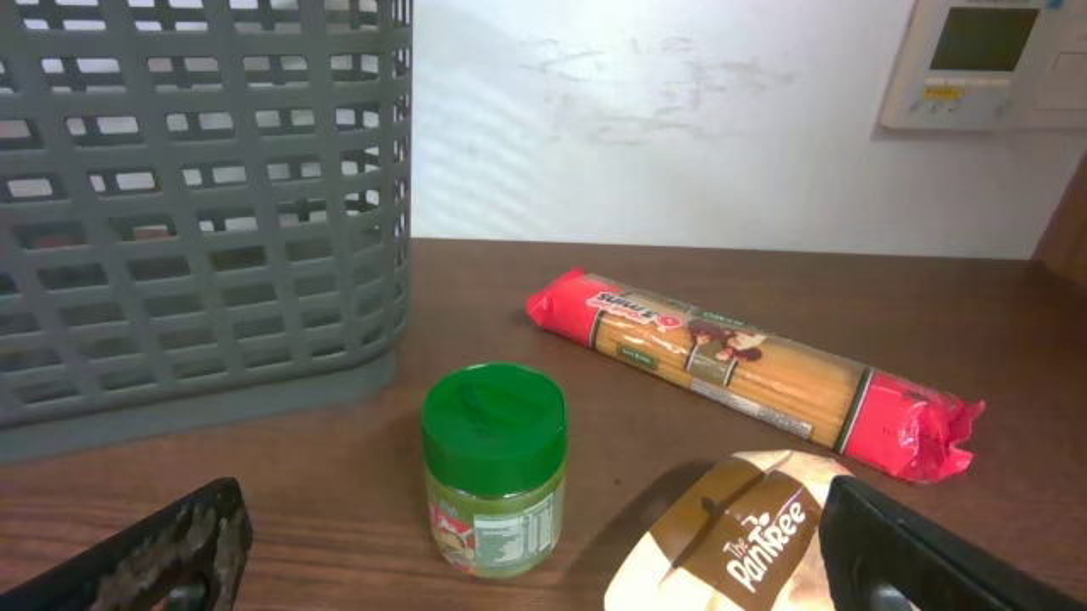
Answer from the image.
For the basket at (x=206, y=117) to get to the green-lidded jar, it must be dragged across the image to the right.
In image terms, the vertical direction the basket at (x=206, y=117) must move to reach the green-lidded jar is down.
